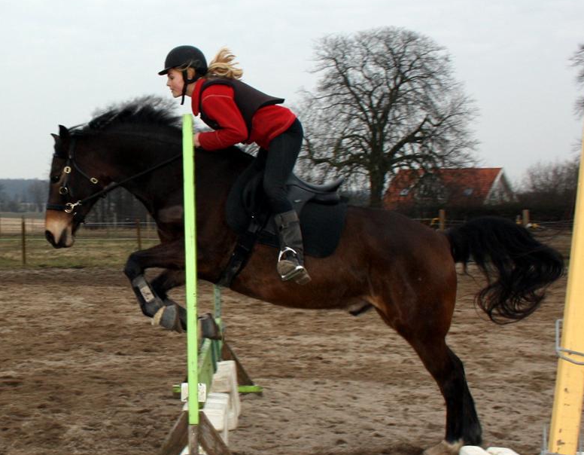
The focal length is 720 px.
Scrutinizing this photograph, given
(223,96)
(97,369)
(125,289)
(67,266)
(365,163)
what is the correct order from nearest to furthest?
(223,96)
(97,369)
(125,289)
(67,266)
(365,163)

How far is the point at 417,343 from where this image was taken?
4.65m

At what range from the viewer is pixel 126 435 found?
16.5 ft

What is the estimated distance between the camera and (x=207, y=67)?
4361 mm

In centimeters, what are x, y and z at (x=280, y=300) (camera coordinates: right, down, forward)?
(-7, 46, 450)

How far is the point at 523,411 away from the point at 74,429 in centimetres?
352

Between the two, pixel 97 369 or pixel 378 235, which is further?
pixel 97 369

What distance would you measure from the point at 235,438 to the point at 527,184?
42.0 metres

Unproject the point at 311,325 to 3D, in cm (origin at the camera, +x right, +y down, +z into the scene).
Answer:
(26, 137, 1010)

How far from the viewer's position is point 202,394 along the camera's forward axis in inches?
148

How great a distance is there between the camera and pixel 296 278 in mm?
4279

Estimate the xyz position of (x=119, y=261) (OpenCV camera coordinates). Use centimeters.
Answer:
(-469, 91, 1924)

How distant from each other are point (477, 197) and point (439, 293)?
24259 millimetres

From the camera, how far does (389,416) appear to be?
5.65 m

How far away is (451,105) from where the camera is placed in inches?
1192

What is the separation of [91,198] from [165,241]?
60 centimetres

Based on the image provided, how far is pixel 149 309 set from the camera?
4.14m

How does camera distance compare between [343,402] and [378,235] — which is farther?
[343,402]

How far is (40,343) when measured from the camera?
8.35m

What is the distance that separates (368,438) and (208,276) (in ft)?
5.58

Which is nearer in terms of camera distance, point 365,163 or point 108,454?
point 108,454

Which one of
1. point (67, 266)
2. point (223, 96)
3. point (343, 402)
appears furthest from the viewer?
point (67, 266)

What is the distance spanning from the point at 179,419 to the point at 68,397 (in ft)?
8.52
